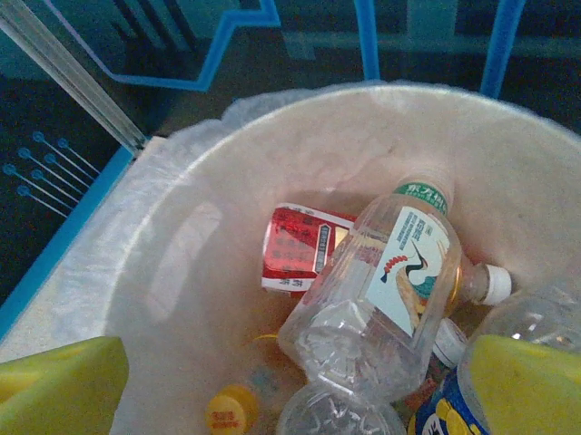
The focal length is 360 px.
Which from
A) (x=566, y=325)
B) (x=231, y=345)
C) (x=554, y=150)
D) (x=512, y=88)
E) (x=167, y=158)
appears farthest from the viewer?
(x=512, y=88)

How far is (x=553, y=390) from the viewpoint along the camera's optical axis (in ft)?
0.21

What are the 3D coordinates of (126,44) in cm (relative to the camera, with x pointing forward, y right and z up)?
(51.5, -24.2, 25.8)

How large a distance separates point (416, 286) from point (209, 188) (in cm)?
14.3

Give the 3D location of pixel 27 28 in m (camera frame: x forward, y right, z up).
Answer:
(0.550, -0.412, 0.301)

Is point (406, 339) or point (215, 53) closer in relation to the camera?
point (406, 339)

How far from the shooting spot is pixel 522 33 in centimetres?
28.1

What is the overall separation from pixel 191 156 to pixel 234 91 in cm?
31.6

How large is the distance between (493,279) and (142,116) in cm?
66.8

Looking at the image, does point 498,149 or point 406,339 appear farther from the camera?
point 498,149

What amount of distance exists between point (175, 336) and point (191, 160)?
11.5cm

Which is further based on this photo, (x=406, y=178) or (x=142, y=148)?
(x=142, y=148)

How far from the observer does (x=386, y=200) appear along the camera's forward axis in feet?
0.70

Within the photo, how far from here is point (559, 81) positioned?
300 millimetres

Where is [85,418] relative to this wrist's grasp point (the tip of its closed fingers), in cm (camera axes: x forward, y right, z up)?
(-1.7, -4.6, -0.8)

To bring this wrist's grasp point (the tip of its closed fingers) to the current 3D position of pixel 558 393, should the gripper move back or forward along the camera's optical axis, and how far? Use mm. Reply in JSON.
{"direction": "back", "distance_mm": 29}

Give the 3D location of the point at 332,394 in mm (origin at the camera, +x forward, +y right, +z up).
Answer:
(179, 21, -88)

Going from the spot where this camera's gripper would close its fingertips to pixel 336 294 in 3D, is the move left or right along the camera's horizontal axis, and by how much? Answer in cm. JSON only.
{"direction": "right", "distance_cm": 1.9}

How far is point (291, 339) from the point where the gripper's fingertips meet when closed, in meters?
0.08

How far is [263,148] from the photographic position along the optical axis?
0.24 meters

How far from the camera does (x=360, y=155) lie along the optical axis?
26.3cm

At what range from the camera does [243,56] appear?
0.43 metres

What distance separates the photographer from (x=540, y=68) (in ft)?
0.98

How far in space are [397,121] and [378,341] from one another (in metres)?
0.14

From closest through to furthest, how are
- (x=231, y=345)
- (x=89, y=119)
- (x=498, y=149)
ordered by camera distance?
(x=498, y=149) → (x=231, y=345) → (x=89, y=119)

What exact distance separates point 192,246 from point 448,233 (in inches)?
6.37

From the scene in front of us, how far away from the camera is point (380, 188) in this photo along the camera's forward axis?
0.29 m
